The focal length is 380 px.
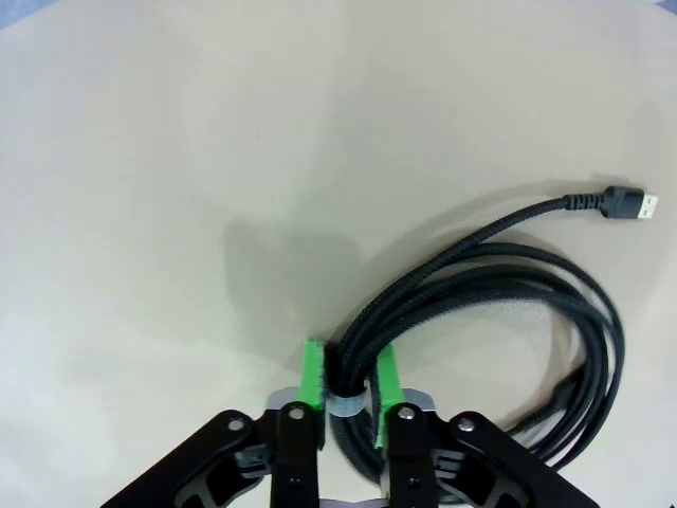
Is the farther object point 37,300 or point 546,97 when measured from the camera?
point 37,300

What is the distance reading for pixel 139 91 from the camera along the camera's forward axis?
12.0 centimetres

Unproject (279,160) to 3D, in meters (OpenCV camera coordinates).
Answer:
(-0.021, -0.035, 0.130)

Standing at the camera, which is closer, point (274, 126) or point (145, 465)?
point (274, 126)

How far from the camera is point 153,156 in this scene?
129 millimetres

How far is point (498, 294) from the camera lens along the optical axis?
0.139 m

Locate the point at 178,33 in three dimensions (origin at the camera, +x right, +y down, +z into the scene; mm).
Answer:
(-58, -83, 113)

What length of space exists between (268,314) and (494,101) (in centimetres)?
11.9

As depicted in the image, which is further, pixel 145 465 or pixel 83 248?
pixel 145 465

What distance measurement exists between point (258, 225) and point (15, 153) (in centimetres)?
12.6

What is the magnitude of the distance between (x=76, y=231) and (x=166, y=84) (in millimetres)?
74

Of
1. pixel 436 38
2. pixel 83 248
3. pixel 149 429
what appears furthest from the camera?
pixel 149 429

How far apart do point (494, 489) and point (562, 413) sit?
12.2 centimetres

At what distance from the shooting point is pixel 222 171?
13.1cm

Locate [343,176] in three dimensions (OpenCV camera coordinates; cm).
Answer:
(0.1, -3.0, 13.2)

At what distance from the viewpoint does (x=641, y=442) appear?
0.614ft

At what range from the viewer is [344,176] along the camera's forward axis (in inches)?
5.19

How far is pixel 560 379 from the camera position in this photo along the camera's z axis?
0.533 ft

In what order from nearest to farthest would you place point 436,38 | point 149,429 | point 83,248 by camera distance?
1. point 436,38
2. point 83,248
3. point 149,429

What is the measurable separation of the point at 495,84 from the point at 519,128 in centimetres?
1.9

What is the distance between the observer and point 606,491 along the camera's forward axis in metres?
0.205

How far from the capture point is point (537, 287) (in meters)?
0.141

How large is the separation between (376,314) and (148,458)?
0.163 metres
